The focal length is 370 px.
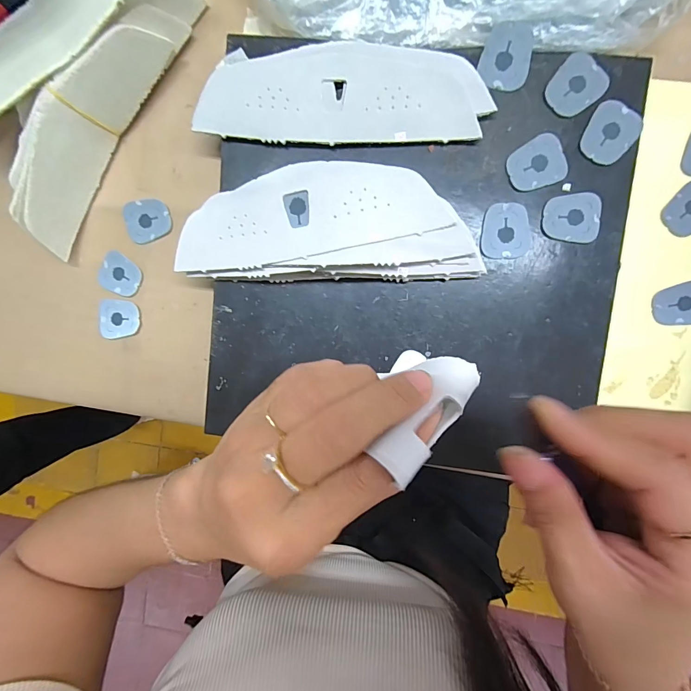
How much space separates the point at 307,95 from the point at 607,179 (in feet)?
0.722

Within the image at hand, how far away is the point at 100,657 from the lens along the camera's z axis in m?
0.236

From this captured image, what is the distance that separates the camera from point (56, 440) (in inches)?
29.55

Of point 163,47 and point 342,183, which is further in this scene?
point 163,47

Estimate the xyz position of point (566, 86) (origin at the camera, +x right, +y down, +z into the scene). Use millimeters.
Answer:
(152, -179, 253)

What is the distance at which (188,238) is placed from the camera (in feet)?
0.876

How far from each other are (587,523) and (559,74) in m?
0.284

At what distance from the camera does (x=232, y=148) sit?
10.89 inches

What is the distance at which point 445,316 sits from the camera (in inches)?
10.90

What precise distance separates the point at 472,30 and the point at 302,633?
1.322 feet

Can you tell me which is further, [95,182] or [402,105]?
[95,182]

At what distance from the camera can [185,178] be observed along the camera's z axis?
308mm

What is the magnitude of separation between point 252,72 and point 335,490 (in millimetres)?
292

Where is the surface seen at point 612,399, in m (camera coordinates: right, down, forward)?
(0.216, 0.044, 0.296)

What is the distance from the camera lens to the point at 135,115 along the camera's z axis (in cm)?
29.9

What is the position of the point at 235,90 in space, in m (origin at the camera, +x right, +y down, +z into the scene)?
(-0.080, -0.185, 0.266)

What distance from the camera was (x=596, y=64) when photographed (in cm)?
25.0

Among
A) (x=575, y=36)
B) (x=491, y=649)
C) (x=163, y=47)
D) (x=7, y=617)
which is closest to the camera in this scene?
(x=491, y=649)

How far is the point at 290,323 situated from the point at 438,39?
0.226 metres

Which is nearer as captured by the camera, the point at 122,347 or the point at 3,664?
the point at 3,664

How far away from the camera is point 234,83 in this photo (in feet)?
0.875

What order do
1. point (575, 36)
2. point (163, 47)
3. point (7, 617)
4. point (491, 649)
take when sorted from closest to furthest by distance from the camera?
1. point (491, 649)
2. point (7, 617)
3. point (575, 36)
4. point (163, 47)

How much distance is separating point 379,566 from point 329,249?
0.281 metres
